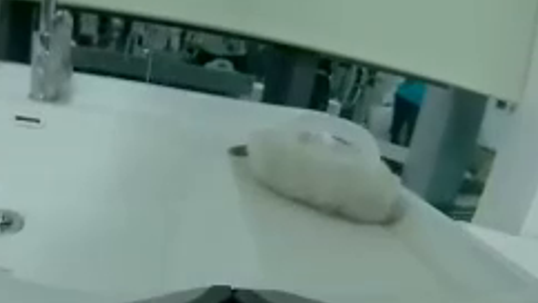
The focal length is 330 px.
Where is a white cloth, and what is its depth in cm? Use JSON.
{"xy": [325, 172], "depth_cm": 33.0}
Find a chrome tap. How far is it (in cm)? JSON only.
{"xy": [50, 63], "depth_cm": 44.6}
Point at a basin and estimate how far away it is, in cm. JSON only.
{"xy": [3, 168], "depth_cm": 44.2}
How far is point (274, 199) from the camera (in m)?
0.338
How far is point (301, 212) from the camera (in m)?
0.318
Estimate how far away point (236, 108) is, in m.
0.596
